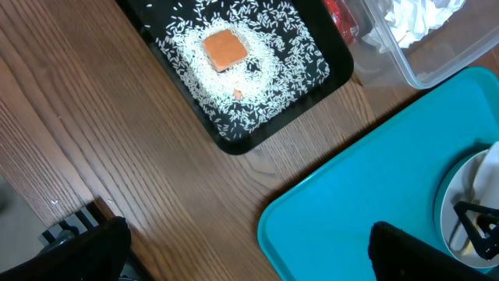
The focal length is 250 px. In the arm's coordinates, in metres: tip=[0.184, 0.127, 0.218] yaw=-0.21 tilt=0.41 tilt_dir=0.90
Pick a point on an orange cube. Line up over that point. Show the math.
Orange cube: at (226, 48)
Spot straight below the gripper: (215, 151)
Gap right in the picture: about 0.011 m
Gap up in the picture: about 0.120 m
Picture right, in the arm's axes = (cos(yaw), sin(yaw)) = (cos(-0.21), sin(-0.21)) = (0.978, -0.208)
Picture up, in the arm's axes = (-sin(yaw), cos(yaw)) = (0.208, 0.978)
Move = gap right * picture right + gap up * picture up = 0.011 * (0.978, -0.208) + 0.120 * (0.208, 0.978) = (0.036, 0.115) m
New position = tip + move = (0.184, 0.127) + (0.036, 0.115) = (0.220, 0.242) m
Distance to move = sqrt(0.036^2 + 0.115^2) = 0.121 m
Lined up already (within 0.02 m)? 0.121 >= 0.02, so no
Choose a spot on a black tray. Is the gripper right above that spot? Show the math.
Black tray: at (313, 86)
Spot straight below the gripper: (215, 151)
Gap right in the picture: about 0.125 m
Gap up in the picture: about 0.084 m
Picture right, in the arm's axes = (cos(yaw), sin(yaw)) = (cos(-0.21), sin(-0.21)) = (0.978, -0.208)
Picture up, in the arm's axes = (-sin(yaw), cos(yaw)) = (0.208, 0.978)
Move = gap right * picture right + gap up * picture up = 0.125 * (0.978, -0.208) + 0.084 * (0.208, 0.978) = (0.140, 0.056) m
New position = tip + move = (0.184, 0.127) + (0.140, 0.056) = (0.324, 0.183) m
Distance to move = sqrt(0.140^2 + 0.056^2) = 0.151 m
Lined up (within 0.02 m)? 0.151 >= 0.02, so no
